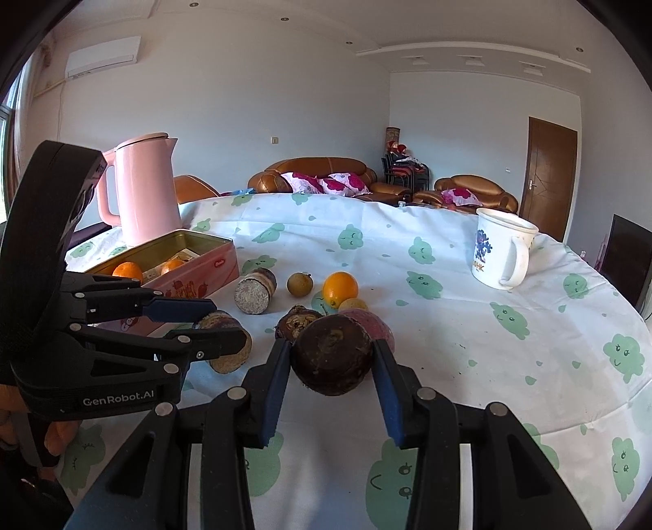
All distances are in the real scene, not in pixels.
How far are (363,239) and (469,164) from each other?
4069 millimetres

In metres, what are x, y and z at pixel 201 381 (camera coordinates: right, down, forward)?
(-0.095, 0.075, 0.159)

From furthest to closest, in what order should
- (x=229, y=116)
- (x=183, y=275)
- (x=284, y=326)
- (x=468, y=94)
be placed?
(x=468, y=94), (x=229, y=116), (x=183, y=275), (x=284, y=326)

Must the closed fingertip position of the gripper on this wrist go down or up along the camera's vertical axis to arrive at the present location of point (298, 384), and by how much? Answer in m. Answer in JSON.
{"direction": "down", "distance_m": 0.037}

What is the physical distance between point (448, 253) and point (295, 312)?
11.54 inches

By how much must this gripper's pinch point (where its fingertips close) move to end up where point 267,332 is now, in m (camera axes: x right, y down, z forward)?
(-0.056, 0.009, 0.087)

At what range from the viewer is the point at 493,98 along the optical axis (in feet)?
8.265

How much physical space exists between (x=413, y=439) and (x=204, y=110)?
9.563ft

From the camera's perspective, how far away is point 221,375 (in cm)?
16.7

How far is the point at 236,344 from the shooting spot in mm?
146

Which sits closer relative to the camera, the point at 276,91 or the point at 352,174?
the point at 276,91

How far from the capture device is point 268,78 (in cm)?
220.5

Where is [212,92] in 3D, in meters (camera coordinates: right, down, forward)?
(-1.238, -1.994, 1.868)

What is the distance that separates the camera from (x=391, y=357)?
0.099 meters

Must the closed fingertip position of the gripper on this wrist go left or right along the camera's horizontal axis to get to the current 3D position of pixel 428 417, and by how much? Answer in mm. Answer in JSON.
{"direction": "right", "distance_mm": 30}

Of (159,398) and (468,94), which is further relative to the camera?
(468,94)

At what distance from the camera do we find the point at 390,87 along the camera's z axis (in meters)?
3.603

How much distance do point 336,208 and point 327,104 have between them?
3.452 meters

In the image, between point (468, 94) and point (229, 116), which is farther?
point (468, 94)

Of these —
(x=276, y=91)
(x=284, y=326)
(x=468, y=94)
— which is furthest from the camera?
(x=468, y=94)

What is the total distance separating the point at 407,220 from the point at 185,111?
8.648 feet

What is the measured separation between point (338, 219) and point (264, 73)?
301.1cm

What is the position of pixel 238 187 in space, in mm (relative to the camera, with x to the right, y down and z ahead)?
(-1028, -1062, 2575)

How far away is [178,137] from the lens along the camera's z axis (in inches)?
73.11

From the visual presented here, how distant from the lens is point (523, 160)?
2643mm

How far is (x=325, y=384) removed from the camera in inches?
4.04

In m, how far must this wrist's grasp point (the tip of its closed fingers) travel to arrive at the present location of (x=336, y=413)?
0.051
